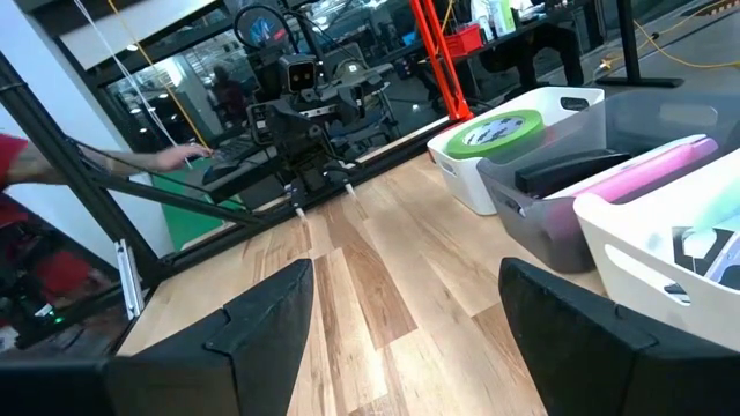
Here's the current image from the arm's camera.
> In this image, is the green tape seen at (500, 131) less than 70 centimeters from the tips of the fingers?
Yes.
